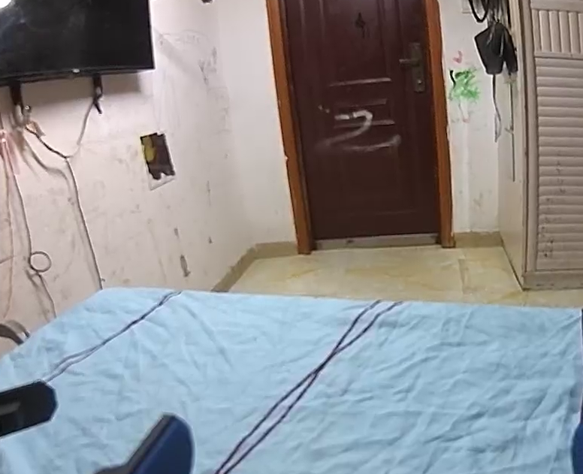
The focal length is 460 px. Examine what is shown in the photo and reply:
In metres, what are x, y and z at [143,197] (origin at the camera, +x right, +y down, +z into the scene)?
(-0.597, -0.165, 1.789)

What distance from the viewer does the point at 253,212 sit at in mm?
2793

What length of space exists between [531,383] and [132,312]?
0.357 m

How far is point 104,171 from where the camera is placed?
1550 millimetres

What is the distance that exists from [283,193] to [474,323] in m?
2.444

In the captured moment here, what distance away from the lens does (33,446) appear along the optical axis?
0.825 ft

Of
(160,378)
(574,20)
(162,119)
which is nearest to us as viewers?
(160,378)

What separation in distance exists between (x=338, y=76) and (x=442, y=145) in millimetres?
686

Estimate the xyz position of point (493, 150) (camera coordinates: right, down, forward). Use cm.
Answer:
(106.2, -49.1, 230.1)

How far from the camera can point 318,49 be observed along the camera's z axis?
2442 mm

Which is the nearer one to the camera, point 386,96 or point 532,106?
point 532,106

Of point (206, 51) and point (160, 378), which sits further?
point (206, 51)

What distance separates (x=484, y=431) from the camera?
0.206 m

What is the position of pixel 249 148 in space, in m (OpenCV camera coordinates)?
(-0.255, -0.515, 2.666)

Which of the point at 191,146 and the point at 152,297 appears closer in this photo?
the point at 152,297

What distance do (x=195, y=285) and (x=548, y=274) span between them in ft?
5.318

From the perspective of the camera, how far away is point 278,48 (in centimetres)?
243.3

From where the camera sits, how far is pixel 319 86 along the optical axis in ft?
8.208

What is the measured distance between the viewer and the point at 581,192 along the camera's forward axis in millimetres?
1677

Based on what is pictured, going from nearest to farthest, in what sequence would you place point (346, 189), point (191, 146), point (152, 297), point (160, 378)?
point (160, 378) < point (152, 297) < point (191, 146) < point (346, 189)

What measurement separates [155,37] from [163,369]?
6.181ft

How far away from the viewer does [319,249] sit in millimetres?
2786

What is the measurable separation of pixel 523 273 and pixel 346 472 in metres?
1.952
